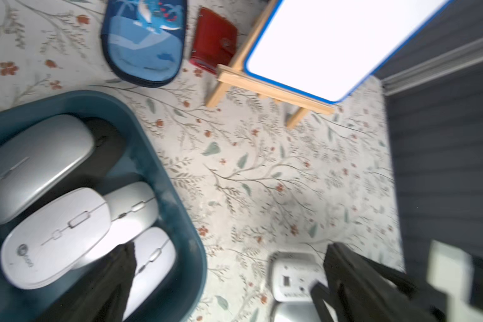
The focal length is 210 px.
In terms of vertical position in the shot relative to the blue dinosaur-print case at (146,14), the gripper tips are further down.
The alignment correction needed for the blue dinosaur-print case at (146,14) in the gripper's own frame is 0.113 meters left and 0.093 meters up.
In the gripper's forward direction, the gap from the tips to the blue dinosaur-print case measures 0.274 meters.
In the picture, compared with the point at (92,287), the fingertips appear higher.
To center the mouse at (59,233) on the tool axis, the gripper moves 0.150 meters left and 0.073 meters down.
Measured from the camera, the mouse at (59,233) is 0.191 meters away.
